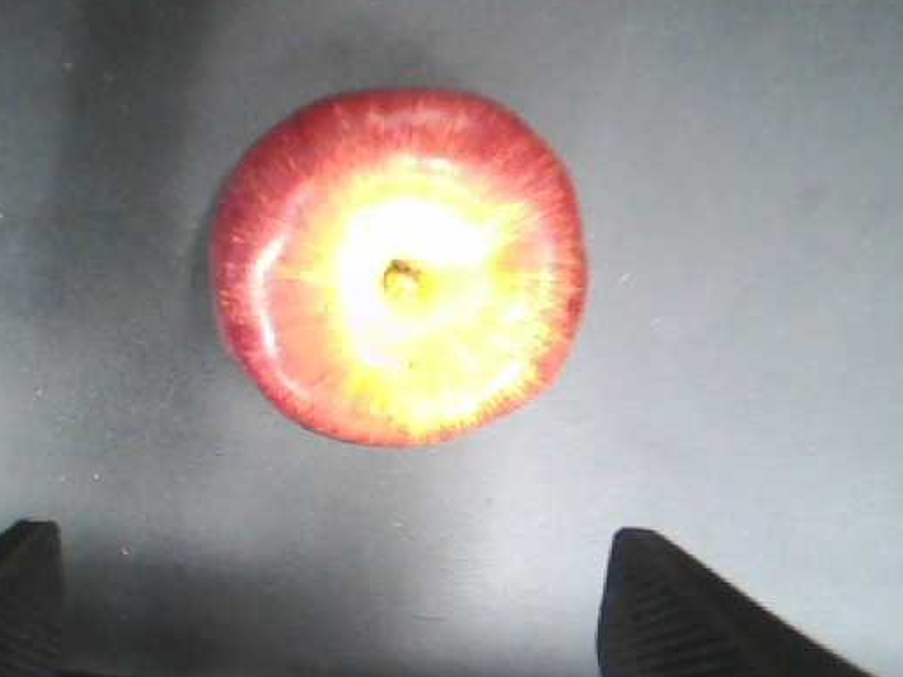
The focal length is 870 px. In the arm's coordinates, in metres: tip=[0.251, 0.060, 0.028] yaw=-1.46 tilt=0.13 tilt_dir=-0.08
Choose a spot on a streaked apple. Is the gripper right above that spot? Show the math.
Streaked apple: at (398, 269)
Where the gripper would land: (335, 454)
Error right in the picture ≈ 0.011 m
Error up in the picture ≈ 0.039 m
Picture right, in the arm's axes = (cos(yaw), sin(yaw)) = (cos(-1.46), sin(-1.46)) = (0.111, -0.994)
Picture up, in the arm's axes = (-sin(yaw), cos(yaw)) = (0.994, 0.111)
Move = error right × picture right + error up × picture up = 0.011 × (0.111, -0.994) + 0.039 × (0.994, 0.111) = (0.040, -0.007) m
New position = tip + move = (0.251, 0.060) + (0.040, -0.007) = (0.291, 0.053) m
Length of the move = √(0.040² + (-0.007)²) = 0.041 m
Lined up (within 0.02 m)? 0.041 ≥ 0.02, so no
